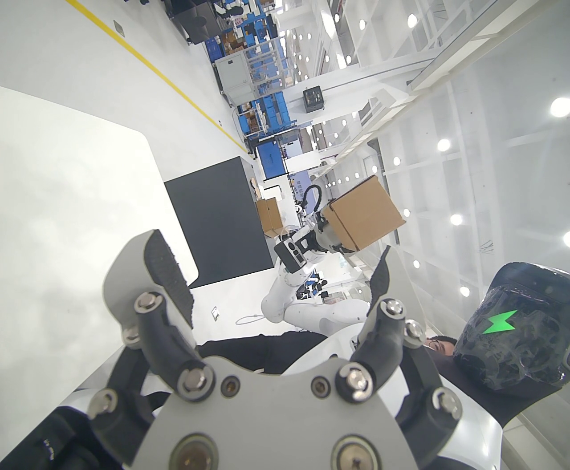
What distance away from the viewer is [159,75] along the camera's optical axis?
94.74 inches

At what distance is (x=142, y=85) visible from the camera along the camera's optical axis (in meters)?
2.020

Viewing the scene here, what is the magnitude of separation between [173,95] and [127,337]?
3.466 m

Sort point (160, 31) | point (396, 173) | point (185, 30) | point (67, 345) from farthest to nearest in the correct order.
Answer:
point (396, 173) → point (185, 30) → point (160, 31) → point (67, 345)

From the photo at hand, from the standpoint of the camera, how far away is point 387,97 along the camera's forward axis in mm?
4854

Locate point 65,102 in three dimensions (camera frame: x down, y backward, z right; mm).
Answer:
(-815, -1161, -1282)

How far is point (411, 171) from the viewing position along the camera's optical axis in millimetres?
5647

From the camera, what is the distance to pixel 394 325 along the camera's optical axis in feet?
0.245

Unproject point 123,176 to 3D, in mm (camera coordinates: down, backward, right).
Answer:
(-190, -635, -474)

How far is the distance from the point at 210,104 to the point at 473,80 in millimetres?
5027

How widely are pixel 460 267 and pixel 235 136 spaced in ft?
21.221

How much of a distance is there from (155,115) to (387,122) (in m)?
6.342

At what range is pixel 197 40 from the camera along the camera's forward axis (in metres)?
3.665

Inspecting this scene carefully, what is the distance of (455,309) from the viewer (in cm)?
534.2

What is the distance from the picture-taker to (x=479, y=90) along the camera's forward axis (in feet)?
11.621

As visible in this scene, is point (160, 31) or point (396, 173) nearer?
point (160, 31)

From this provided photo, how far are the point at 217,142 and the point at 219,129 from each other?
0.537m

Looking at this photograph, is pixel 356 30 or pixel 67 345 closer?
pixel 67 345

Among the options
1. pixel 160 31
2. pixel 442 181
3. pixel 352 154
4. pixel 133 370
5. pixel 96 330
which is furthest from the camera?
pixel 352 154

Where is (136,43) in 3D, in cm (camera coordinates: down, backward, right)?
(-203.0, -204.2, -148.5)

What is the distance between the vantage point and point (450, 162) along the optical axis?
452.3 cm

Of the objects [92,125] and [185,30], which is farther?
[185,30]

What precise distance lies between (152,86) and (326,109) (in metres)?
4.370
